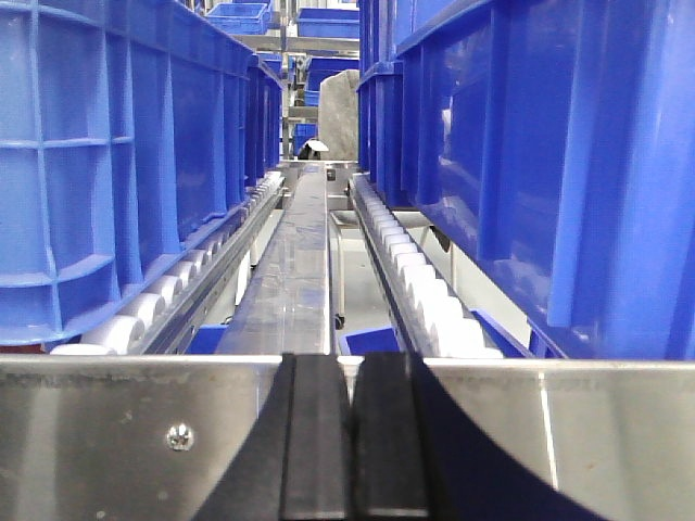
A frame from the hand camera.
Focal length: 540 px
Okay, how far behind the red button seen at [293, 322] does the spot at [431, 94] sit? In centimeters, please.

Not visible.

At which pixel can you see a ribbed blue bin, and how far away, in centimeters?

[110, 163], 24.8 centimeters

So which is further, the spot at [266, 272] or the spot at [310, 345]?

The spot at [266, 272].

